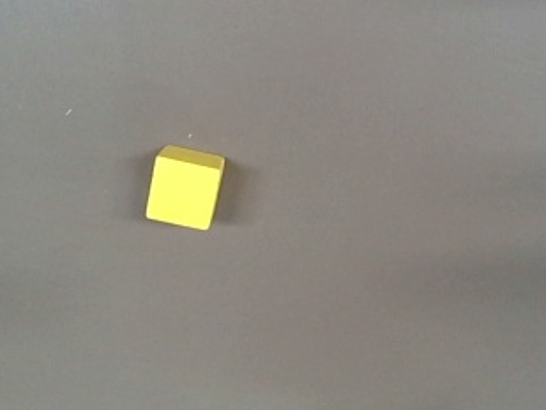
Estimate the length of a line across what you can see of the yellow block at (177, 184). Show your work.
Actual span ~ 5.0 cm
Endpoints: (152, 180), (218, 193)
Span in the image = sqrt((218 - 152)**2 + (193 - 180)**2) = 67 px
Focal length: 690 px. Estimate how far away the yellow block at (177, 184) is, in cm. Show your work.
Depth = focal length * actual span / span in the image = 690 * 5.0 / 67 = 51.5 cm
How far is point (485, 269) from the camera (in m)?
0.587
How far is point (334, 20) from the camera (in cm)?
53.6
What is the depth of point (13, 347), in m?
0.600
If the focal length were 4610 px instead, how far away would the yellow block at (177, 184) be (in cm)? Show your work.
Depth = focal length * actual span / span in the image = 4610 * 5.0 / 67 = 344.0 cm
